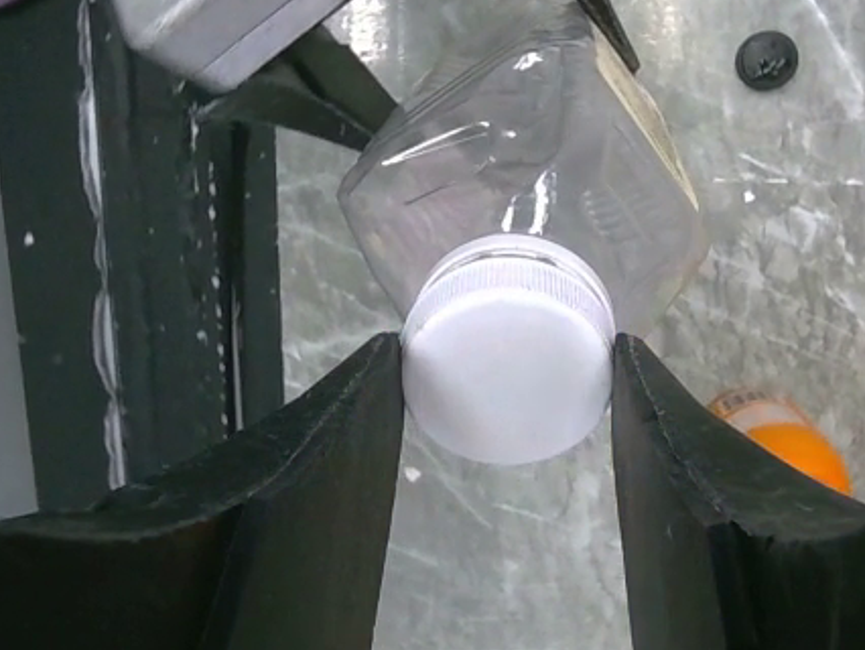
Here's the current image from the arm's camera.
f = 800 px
In the wrist camera image, does the white cap at [508, 336] need to be moved right or left to be at the black cap at [770, 55]?
right
Tell me whether the white cap at [508, 336] has to head closer to the camera or farther from the camera to reach the black cap at [770, 55].
farther
Suppose the fingers open to 1 cm. Is the black cap at [770, 55] too wide to slip between them?
Yep.
Image-space vertical direction needed to move the black cap at [770, 55] onto the white cap at [508, 336]: up or down?
down
